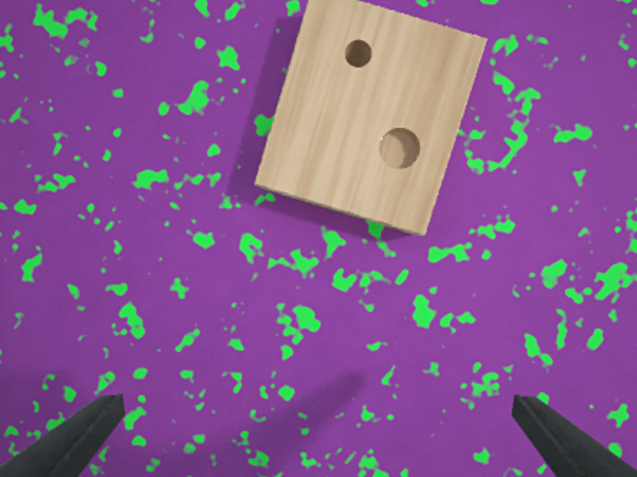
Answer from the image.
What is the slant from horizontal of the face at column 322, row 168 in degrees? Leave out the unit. 0
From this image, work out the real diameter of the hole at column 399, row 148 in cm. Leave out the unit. 1.4
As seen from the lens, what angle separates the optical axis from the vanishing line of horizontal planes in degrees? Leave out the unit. 86
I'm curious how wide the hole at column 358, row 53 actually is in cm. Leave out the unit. 1.0
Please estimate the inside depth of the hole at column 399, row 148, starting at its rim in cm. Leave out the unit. 0.6
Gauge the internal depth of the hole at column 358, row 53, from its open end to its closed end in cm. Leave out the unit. 1.2
